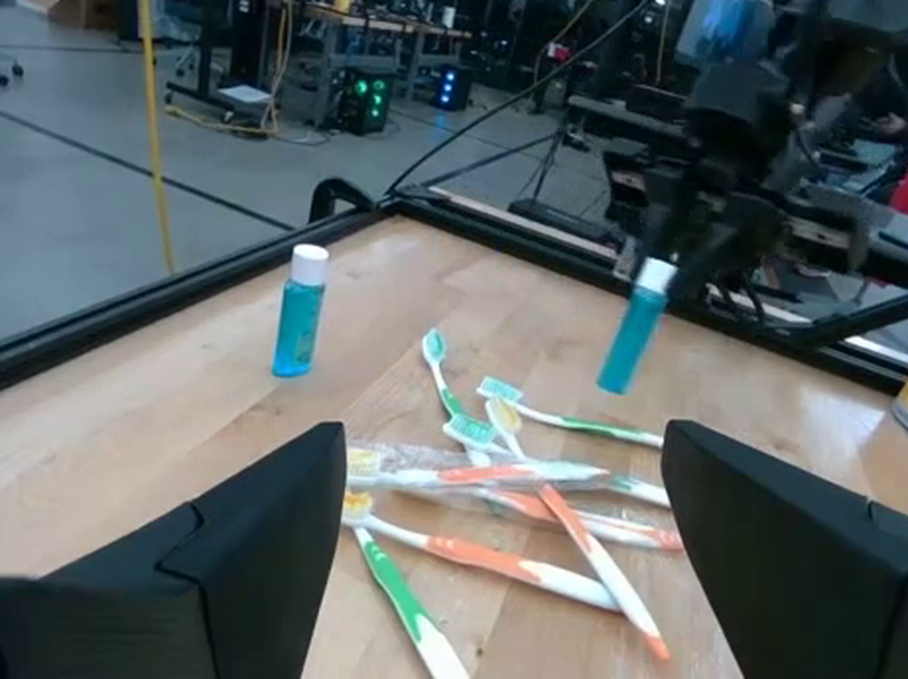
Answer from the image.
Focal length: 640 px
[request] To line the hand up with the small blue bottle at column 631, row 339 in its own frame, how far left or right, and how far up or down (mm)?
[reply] Right 114 millimetres, down 94 millimetres.
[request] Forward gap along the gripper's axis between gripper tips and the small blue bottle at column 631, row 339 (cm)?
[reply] 30.1 centimetres.
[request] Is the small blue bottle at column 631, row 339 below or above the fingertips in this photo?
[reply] Above.
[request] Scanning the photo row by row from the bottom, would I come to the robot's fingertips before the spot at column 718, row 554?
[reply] No.
